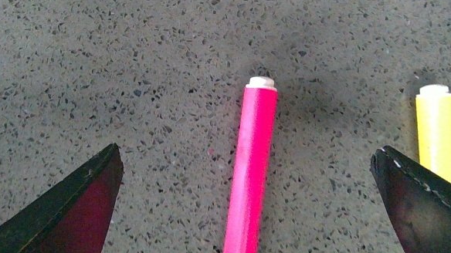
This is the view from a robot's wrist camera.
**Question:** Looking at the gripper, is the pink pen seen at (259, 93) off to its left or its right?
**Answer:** right

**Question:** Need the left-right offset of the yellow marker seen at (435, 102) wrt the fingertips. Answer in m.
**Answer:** right: 0.09

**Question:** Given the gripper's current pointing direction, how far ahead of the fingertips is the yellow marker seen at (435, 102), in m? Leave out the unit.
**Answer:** 0.04

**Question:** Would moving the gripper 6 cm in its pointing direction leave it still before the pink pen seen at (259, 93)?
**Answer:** no

